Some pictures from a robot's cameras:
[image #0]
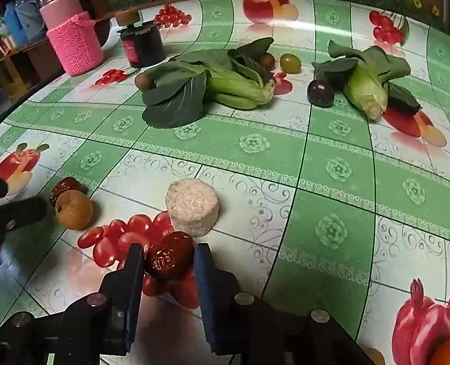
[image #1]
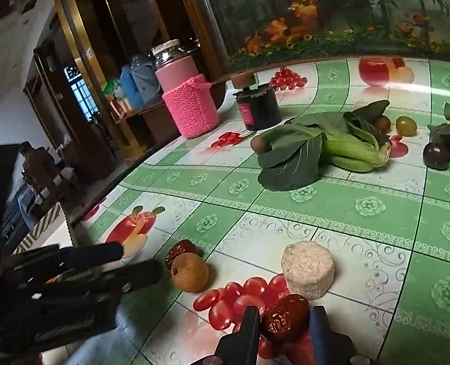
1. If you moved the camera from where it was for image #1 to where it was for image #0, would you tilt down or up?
Down
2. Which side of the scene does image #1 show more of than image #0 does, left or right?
Left
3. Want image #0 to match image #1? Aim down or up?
Up
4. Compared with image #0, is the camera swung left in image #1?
Yes
